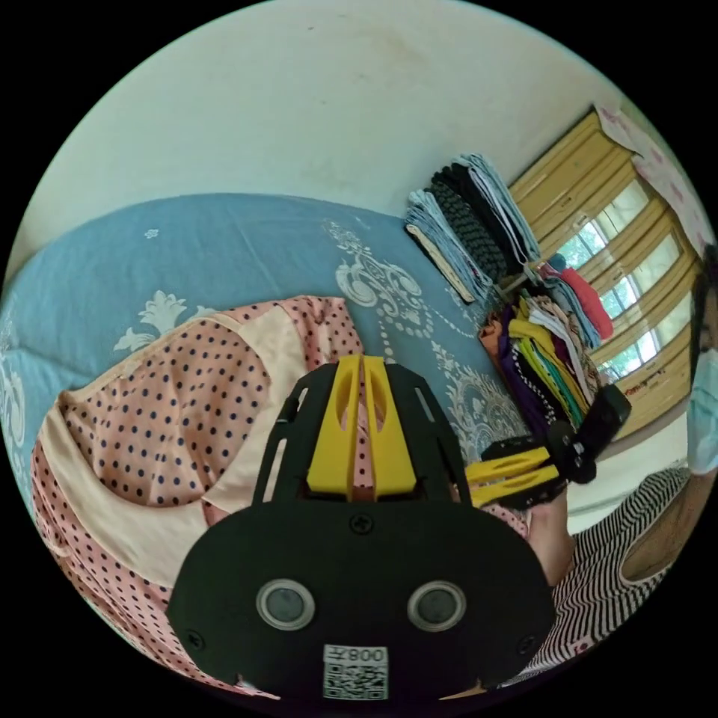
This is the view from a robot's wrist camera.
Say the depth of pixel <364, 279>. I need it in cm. Roughly 35 cm
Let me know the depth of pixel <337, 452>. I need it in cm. Roughly 7 cm
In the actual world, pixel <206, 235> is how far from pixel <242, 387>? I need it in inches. Roughly 9 in
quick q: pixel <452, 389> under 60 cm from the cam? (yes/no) Yes
